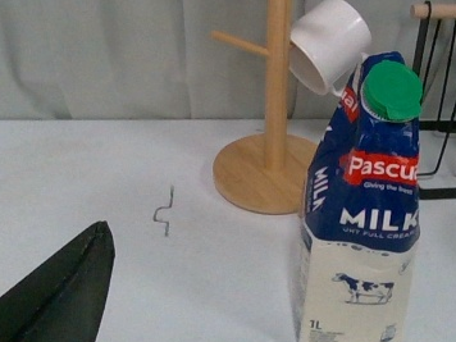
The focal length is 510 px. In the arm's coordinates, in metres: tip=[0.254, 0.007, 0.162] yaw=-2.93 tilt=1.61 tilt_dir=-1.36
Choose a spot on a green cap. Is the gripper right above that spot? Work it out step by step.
Green cap: pixel (392, 87)
Spot straight below the gripper: below the picture
Gap right in the picture ≈ 0.058 m
Gap up in the picture ≈ 0.160 m
Picture right, in the arm's axes = (cos(yaw), sin(yaw)) = (cos(-2.93), sin(-2.93)) = (-0.978, -0.210)
Picture up, in the arm's axes = (-sin(yaw), cos(yaw)) = (0.210, -0.978)
Move = gap right * picture right + gap up * picture up = 0.058 * (-0.978, -0.210) + 0.160 * (0.210, -0.978) = (-0.023, -0.169) m
Goal = tip + move = (0.254, 0.007) + (-0.023, -0.169) = (0.231, -0.162) m
Distance to move = sqrt((-0.023)^2 + (-0.169)^2) = 0.171 m
Lined up (within 0.02 m)? 0.171 >= 0.02, so no
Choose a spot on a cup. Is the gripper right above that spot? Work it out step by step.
Cup: pixel (331, 39)
Spot straight below the gripper: below the picture
Gap right in the picture ≈ 0.054 m
Gap up in the picture ≈ 0.360 m
Picture right, in the arm's axes = (cos(yaw), sin(yaw)) = (cos(-2.93), sin(-2.93)) = (-0.978, -0.210)
Picture up, in the arm's axes = (-sin(yaw), cos(yaw)) = (0.210, -0.978)
Move = gap right * picture right + gap up * picture up = 0.054 * (-0.978, -0.210) + 0.360 * (0.210, -0.978) = (0.023, -0.363) m
Goal = tip + move = (0.254, 0.007) + (0.023, -0.363) = (0.277, -0.356) m
Distance to move = sqrt(0.023^2 + (-0.363)^2) = 0.364 m
Lined up (within 0.02 m)? 0.364 >= 0.02, so no
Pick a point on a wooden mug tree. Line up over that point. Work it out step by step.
Wooden mug tree: pixel (259, 171)
Spot straight below the gripper: below the picture
Gap right in the picture ≈ -0.007 m
Gap up in the picture ≈ 0.359 m
Picture right, in the arm's axes = (cos(yaw), sin(yaw)) = (cos(-2.93), sin(-2.93)) = (-0.978, -0.210)
Picture up, in the arm's axes = (-sin(yaw), cos(yaw)) = (0.210, -0.978)
Move = gap right * picture right + gap up * picture up = -0.007 * (-0.978, -0.210) + 0.359 * (0.210, -0.978) = (0.082, -0.350) m
Goal = tip + move = (0.254, 0.007) + (0.082, -0.350) = (0.336, -0.343) m
Distance to move = sqrt(0.082^2 + (-0.350)^2) = 0.359 m
Already lined up (within 0.02 m)? 0.359 >= 0.02, so no
